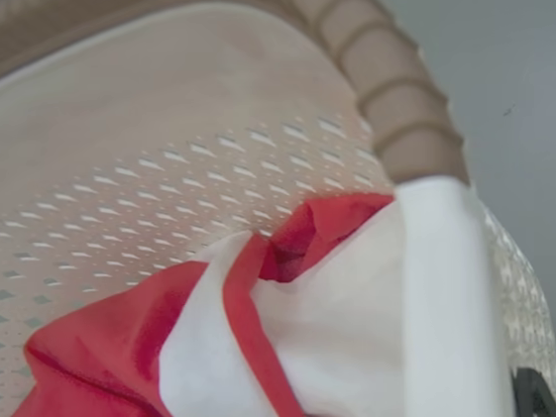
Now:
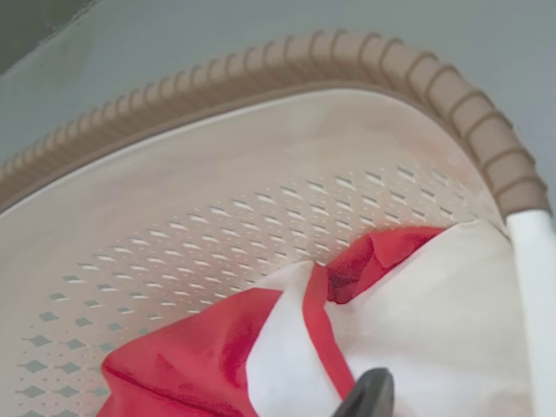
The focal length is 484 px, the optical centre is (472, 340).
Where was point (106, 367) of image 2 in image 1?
[28, 348]
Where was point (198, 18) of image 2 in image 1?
out of view
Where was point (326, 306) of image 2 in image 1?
[256, 287]
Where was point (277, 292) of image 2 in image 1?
[201, 269]
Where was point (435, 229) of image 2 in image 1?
[386, 196]
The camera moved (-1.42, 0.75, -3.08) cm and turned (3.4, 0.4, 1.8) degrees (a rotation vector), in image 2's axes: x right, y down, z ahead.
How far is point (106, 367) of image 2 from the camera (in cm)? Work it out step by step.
Match in image 1: (28, 348)
Lens distortion: too large to triangulate
Estimated depth ≈ 22.5 cm
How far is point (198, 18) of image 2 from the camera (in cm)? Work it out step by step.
Match in image 1: out of view, so can't triangulate
Estimated depth ≈ 33.7 cm
